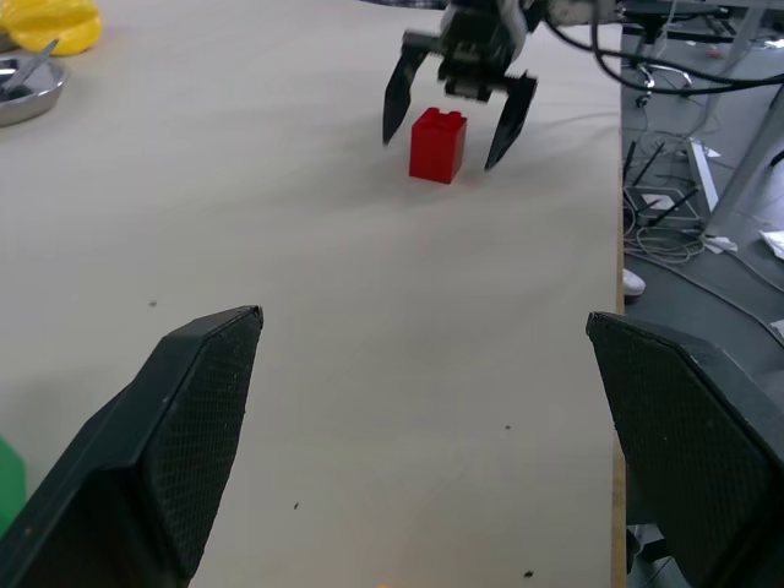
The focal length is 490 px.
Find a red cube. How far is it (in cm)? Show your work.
Position in the image: (436, 134)
Edges: (433, 180), (440, 112)
Apparent size = sqrt((440 - 433)^2 + (180 - 112)^2) = 68 px
Physical size: about 4.8 cm
Distance = focal length * physical size / apparent size = 490 * 4.8 / 68 = 34.6 cm
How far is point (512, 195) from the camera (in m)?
0.318
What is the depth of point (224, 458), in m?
0.079
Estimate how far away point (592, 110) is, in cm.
42.8
